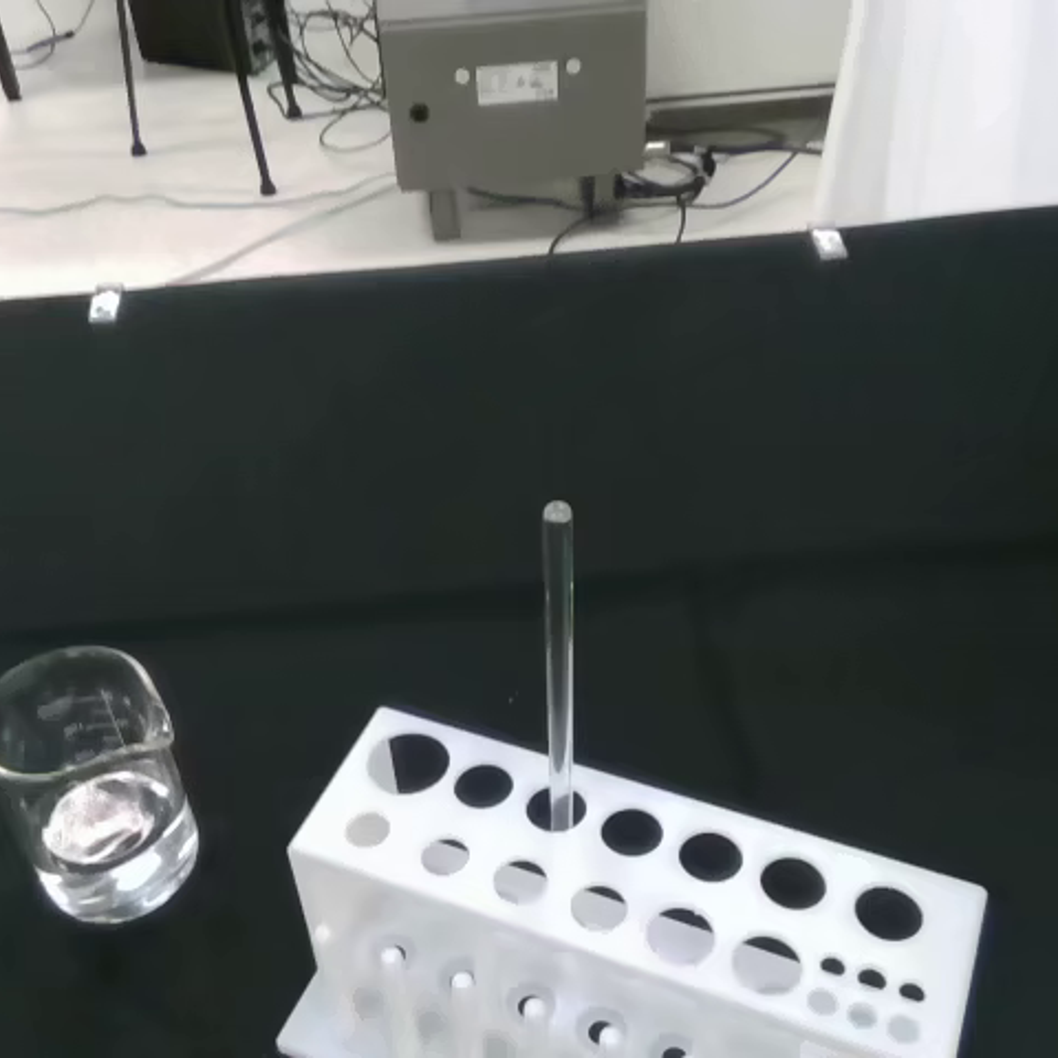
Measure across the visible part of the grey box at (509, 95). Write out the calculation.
True span ≈ 43.7 cm
Edges: (389, 95), (644, 95)
Span in the image = 644 - 389 = 255 px
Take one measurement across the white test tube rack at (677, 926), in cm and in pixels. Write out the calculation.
True span ≈ 23.0 cm
Edges: (296, 883), (964, 883)
Span in the image = 964 - 296 = 668 px
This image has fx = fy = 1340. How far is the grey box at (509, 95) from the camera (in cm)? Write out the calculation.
Depth = focal length × true span / span in the image = 1340 × 43.7 / 255 = 229.6 cm
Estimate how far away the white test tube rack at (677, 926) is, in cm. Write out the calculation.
Depth = focal length × true span / span in the image = 1340 × 23.0 / 668 = 46.1 cm
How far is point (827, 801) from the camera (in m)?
0.585
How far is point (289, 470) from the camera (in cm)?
77.5
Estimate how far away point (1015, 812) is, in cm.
57.7
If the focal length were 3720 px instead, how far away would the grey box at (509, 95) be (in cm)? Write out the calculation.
Depth = focal length × true span / span in the image = 3720 × 43.7 / 255 = 637.5 cm
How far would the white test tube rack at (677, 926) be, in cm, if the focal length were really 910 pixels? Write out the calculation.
Depth = focal length × true span / span in the image = 910 × 23.0 / 668 = 31.3 cm
